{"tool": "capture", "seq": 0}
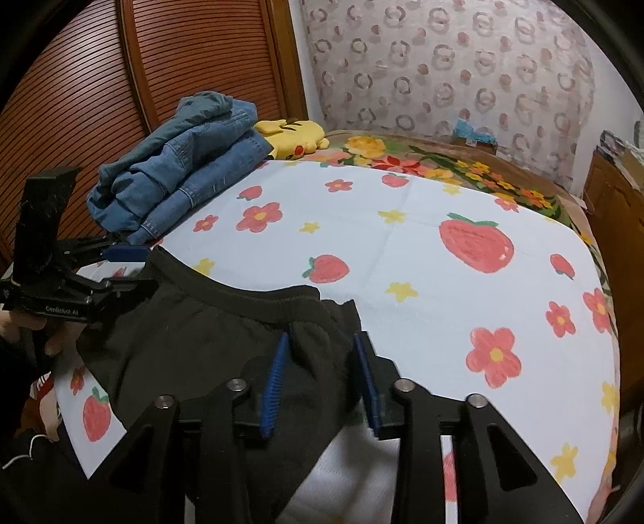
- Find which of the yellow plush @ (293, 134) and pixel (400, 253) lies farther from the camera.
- The yellow plush @ (293, 134).
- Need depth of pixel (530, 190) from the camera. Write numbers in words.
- Seventy-three centimetres.
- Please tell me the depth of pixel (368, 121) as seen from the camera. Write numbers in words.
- One hundred sixty-nine centimetres.
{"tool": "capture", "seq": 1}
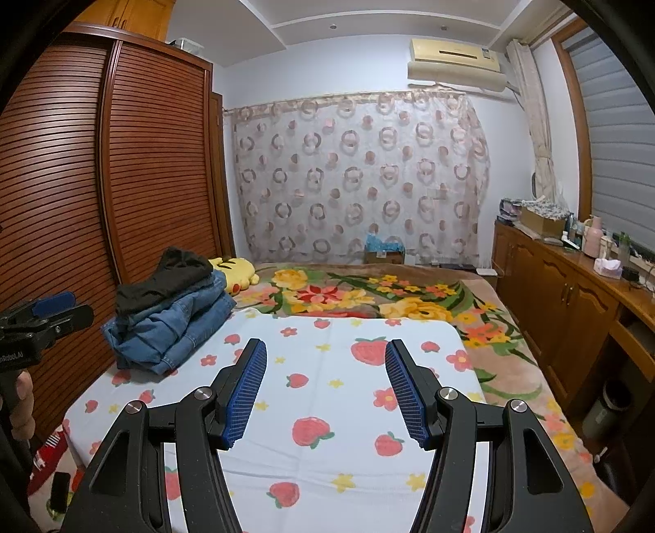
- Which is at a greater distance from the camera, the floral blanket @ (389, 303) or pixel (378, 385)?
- The floral blanket @ (389, 303).
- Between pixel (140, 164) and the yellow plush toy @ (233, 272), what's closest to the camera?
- Pixel (140, 164).
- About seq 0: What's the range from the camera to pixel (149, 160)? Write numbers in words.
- Twenty-three centimetres.
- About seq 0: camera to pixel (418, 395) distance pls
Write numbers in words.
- Seven centimetres.
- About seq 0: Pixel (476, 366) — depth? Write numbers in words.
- Twelve centimetres.
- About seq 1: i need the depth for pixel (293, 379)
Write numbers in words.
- Thirty-six centimetres.
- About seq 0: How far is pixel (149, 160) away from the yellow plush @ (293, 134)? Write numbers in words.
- Eighty-four centimetres.
